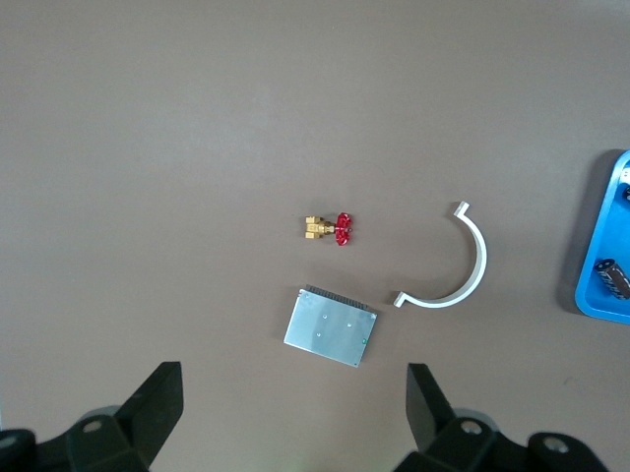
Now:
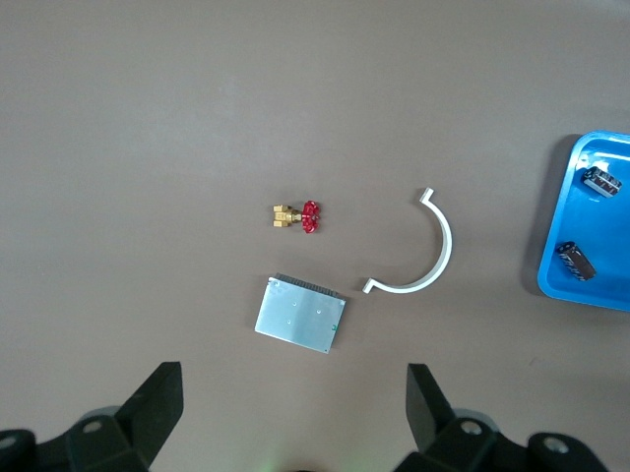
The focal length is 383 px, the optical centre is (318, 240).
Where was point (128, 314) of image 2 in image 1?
[156, 322]
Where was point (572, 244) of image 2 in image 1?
[612, 261]
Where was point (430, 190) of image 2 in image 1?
[466, 204]
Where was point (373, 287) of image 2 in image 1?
[405, 301]
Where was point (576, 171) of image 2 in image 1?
[618, 187]
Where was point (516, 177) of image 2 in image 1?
[554, 192]
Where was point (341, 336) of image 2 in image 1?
[371, 350]
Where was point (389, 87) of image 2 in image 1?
[425, 99]
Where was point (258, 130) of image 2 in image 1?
[292, 141]
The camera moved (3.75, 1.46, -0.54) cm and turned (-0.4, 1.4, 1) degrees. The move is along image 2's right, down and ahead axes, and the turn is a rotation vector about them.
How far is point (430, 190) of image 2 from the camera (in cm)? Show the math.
Same point in image 1: (466, 204)
Lens distortion: small
With the camera's turn undone = (466, 204) rotated by (0.4, -1.4, -1) degrees = (455, 199)
Disparity in x = 455 - 430 = 25 px
Pixels from centre = 455 - 318 = 137 px
Depth = (focal length × move right - pixels from centre × move ahead) / disparity = (383 × 3.75 - 137 × (-0.54)) / 25 = (1436.25 - (-73.98)) / 25 = 1510.23 / 25 = 60.4 cm
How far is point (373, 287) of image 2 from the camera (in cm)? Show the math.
Same point in image 1: (405, 301)
Lens distortion: small
With the camera's turn undone = (405, 301) rotated by (0.4, -1.4, -1) degrees = (396, 297)
Disparity in x = 396 - 373 = 23 px
Pixels from centre = 396 - 318 = 78 px
Depth = (focal length × move right - pixels from centre × move ahead) / disparity = (383 × 3.75 - 78 × (-0.54)) / 23 = (1436.25 - (-42.12)) / 23 = 1478.37 / 23 = 64.3 cm
